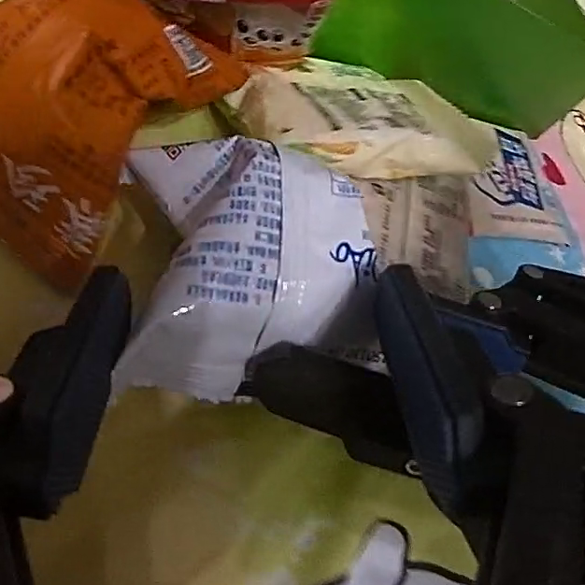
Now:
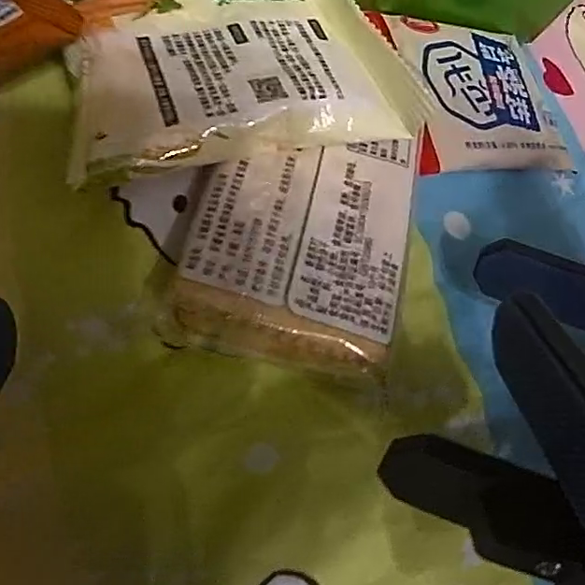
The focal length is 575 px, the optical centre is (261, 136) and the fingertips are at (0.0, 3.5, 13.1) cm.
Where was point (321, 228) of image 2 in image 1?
[413, 258]
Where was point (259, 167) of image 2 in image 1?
[369, 209]
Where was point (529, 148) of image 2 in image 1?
[536, 223]
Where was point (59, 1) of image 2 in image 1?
[233, 62]
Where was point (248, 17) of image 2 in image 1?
[359, 93]
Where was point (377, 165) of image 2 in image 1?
[443, 219]
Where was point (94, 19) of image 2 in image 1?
[250, 78]
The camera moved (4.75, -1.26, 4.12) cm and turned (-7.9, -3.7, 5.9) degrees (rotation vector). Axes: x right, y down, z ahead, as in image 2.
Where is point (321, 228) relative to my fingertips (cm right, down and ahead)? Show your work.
In image 1: (413, 258)
Lens distortion: small
With the camera's turn undone = (413, 258) rotated by (7.9, 3.7, -5.9) degrees = (458, 161)
Disparity in x = 458 - 321 = 137 px
Pixels from centre = 458 - 261 = 197 px
Depth = (focal length * move right - pixels from centre * move ahead) / disparity = (575 * 4.75 - 197 * 4.12) / 137 = (2731.25 - 811.64) / 137 = 1919.61 / 137 = 14.0 cm
Right of the camera = (x - centre x) * depth / focal length = (321 - 261) * 14.0 / 575 = 1.5 cm
Down from the camera = (y - centre y) * depth / focal length = (228 - 136) * 14.0 / 575 = 2.2 cm
From the fingertips = (right, down, depth) - fingertips = (1.5, 2.2, 14.0) - (0.0, 3.5, 13.1) = (1.5, -1.3, 0.9) cm
Between the fingers? maybe
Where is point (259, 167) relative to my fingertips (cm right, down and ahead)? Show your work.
In image 1: (369, 209)
Lens distortion: small
With the camera's turn undone = (369, 209) rotated by (7.9, 3.7, -5.9) degrees = (410, 116)
Disparity in x = 410 - 259 = 151 px
Pixels from centre = 410 - 261 = 149 px
Depth = (focal length * move right - pixels from centre * move ahead) / disparity = (575 * 4.75 - 149 * 4.12) / 151 = (2731.25 - 613.88) / 151 = 2117.37 / 151 = 14.0 cm
Right of the camera = (x - centre x) * depth / focal length = (259 - 261) * 14.0 / 575 = 0.0 cm
Down from the camera = (y - centre y) * depth / focal length = (167 - 136) * 14.0 / 575 = 0.8 cm
From the fingertips = (right, down, depth) - fingertips = (0.0, 0.8, 14.0) - (0.0, 3.5, 13.1) = (0.0, -2.7, 0.9) cm
Between the fingers? no
